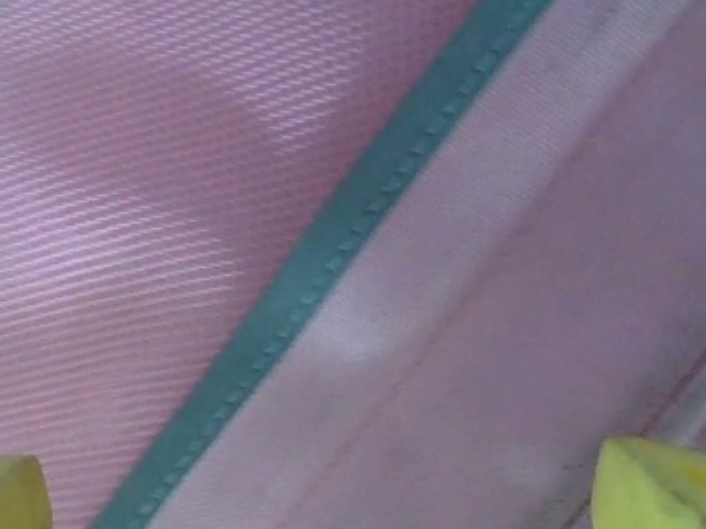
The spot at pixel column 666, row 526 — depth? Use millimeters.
About 81 mm from the camera.
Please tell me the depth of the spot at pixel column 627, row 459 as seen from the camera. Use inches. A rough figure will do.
The depth is 4 in.
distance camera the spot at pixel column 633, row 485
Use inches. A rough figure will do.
3 in, roughly.
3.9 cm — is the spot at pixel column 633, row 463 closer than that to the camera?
No
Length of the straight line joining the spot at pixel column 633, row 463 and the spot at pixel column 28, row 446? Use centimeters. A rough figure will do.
The distance is about 11 cm.
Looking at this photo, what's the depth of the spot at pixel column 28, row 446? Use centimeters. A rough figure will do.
I'd say 14 cm.
